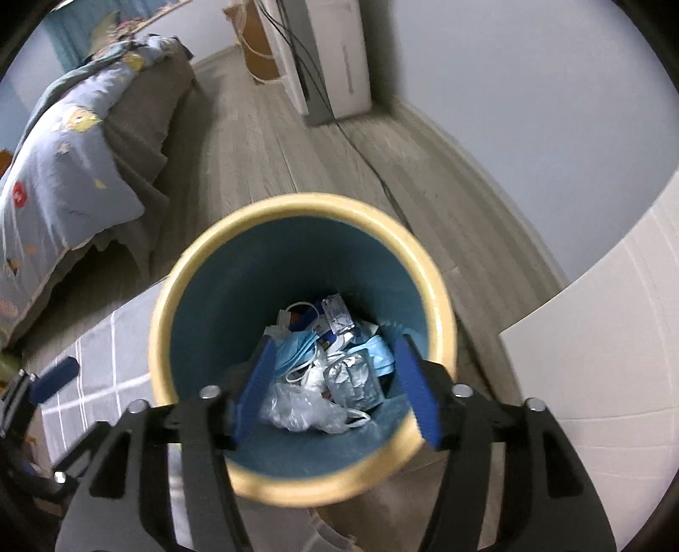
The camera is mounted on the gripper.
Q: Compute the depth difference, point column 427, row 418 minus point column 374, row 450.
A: -3.2 inches
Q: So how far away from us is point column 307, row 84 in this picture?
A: 23.5 inches
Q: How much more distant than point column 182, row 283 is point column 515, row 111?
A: 2.5 inches
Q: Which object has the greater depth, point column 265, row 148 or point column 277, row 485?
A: Point column 265, row 148
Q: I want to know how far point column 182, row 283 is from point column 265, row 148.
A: 25.7 inches
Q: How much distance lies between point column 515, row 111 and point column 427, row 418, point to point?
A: 18.6 inches
